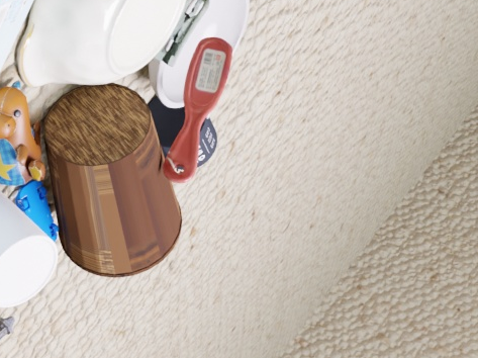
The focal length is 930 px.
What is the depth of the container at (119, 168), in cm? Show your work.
Edge pixels: (87, 86), (131, 275)
Real span ~ 19.1 cm
Span in the image = sqrt((131 - 87)**2 + (275 - 86)**2) = 194 px
Depth = focal length * real span / span in the image = 930 * 19.1 / 194 = 91.6 cm
